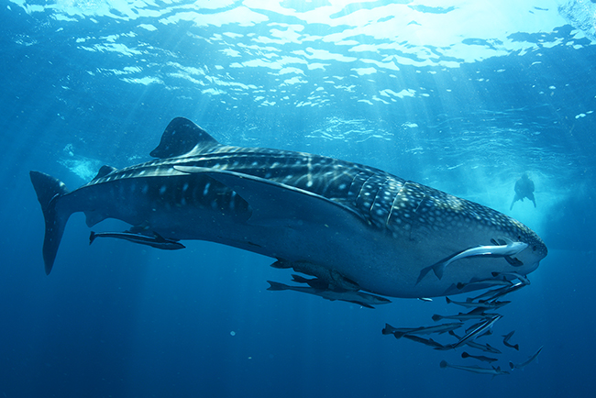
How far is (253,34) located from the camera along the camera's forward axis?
12289 mm

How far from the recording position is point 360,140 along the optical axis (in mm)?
20391

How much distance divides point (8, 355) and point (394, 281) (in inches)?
1542

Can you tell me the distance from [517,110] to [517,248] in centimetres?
1802

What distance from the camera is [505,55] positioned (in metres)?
12.4

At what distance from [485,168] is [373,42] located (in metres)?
17.2

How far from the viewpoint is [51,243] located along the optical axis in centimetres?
474

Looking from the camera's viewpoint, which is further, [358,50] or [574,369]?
[574,369]

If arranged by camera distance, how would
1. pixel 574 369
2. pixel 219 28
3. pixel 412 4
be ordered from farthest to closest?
1. pixel 574 369
2. pixel 219 28
3. pixel 412 4

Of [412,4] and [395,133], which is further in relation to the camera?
[395,133]

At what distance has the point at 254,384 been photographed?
39.7m

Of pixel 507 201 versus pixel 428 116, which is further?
pixel 507 201

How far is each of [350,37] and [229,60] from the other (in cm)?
576

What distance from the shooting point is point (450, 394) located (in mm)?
41750

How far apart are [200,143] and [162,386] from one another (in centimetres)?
3478

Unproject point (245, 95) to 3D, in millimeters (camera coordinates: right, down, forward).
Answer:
(-2952, -5777, 16422)

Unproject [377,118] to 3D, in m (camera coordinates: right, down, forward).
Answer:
(4.75, -4.80, 17.55)

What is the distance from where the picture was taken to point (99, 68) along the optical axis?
15039 millimetres

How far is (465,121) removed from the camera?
17.3 meters

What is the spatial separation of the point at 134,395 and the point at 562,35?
3806 centimetres

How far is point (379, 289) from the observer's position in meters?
2.73

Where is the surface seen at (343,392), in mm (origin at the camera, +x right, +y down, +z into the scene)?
(5572, 23807, 36000)

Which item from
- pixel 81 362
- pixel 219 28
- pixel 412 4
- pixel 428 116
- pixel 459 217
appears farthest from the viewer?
pixel 81 362
